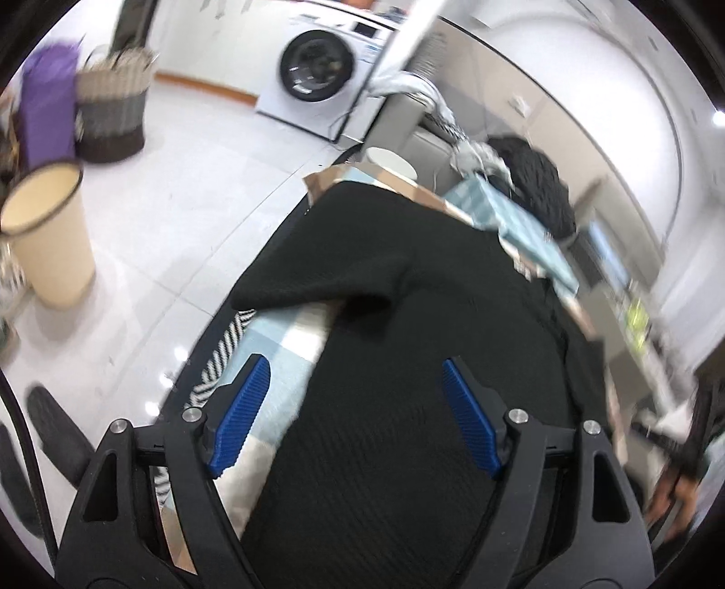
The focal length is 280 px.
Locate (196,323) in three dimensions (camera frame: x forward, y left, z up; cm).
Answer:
(71.0, 45.5, -10.5)

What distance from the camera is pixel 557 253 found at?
130.2cm

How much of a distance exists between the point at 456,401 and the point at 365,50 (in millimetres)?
1967

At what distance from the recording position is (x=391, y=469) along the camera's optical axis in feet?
0.59

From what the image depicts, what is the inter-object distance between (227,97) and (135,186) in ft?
4.83

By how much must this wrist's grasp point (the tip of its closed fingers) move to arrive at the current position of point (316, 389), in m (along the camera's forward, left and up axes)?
(0.073, 0.029, -0.044)

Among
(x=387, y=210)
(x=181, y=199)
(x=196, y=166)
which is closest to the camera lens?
(x=387, y=210)

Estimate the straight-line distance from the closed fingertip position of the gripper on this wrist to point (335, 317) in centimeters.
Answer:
12.9

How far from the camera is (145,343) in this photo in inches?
23.54

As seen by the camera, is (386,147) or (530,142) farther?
(530,142)

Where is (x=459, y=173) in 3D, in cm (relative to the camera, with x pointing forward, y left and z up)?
(147.0, -61.1, 66.6)

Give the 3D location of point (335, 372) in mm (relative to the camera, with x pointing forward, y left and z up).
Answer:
(221, 16, -70)

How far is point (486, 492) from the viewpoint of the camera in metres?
0.18

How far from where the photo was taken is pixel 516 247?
103.6cm

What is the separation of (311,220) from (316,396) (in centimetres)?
20.7

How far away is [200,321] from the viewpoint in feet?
2.36

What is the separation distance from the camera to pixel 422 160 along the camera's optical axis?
59.09 inches

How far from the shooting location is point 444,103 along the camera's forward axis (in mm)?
1621

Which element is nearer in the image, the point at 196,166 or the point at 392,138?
the point at 196,166

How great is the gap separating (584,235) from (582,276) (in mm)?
518

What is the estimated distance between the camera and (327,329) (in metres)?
0.25

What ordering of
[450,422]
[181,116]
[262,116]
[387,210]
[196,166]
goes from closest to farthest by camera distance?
[450,422] → [387,210] → [196,166] → [181,116] → [262,116]

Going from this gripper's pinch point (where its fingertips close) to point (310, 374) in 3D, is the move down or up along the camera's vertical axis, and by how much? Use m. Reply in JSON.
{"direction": "down", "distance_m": 0.034}

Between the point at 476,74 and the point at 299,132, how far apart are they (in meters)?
1.62

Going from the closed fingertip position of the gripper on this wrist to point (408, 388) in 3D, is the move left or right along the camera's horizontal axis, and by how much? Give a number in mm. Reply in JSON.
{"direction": "right", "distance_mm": 49}

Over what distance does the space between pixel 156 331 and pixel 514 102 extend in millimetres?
2928

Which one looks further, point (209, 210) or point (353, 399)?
point (209, 210)
